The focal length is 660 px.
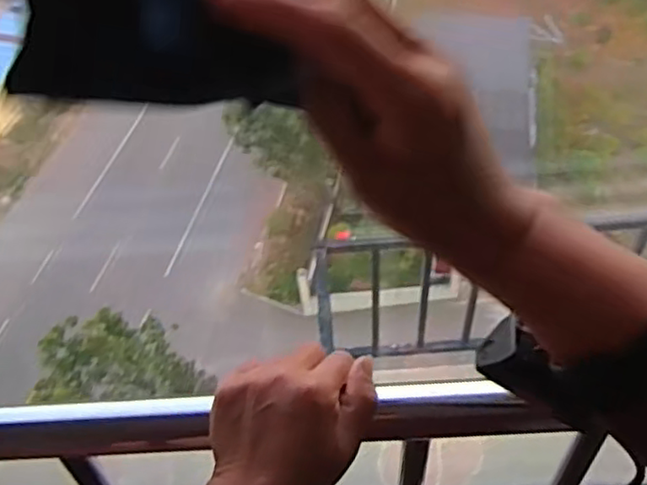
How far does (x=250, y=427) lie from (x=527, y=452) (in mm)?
518

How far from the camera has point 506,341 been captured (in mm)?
347

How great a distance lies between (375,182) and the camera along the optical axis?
27.2 cm

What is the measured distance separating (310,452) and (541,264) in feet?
0.63

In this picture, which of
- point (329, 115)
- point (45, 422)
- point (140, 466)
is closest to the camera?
point (329, 115)

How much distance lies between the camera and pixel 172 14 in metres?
0.22

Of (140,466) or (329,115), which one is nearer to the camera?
(329,115)

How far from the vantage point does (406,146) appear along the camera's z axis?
261mm

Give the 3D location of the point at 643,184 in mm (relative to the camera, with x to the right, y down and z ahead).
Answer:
(318, -58, 670)

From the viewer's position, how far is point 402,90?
9.72 inches

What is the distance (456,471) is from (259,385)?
1.661 ft

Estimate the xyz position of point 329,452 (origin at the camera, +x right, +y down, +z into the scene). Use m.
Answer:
(0.003, 0.127, 0.402)

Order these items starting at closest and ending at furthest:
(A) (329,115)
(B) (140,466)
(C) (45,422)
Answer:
(A) (329,115)
(C) (45,422)
(B) (140,466)

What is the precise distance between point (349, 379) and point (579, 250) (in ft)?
0.61

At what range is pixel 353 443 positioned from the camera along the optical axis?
41.4 cm

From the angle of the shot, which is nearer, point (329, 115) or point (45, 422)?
point (329, 115)

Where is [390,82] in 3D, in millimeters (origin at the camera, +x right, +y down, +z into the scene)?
(24, -59, 245)

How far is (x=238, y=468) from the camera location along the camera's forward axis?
404 mm

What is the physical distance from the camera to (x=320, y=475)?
0.40 metres

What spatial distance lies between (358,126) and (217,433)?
0.807 feet

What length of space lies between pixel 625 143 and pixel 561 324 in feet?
1.40

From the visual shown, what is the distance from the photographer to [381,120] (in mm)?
256
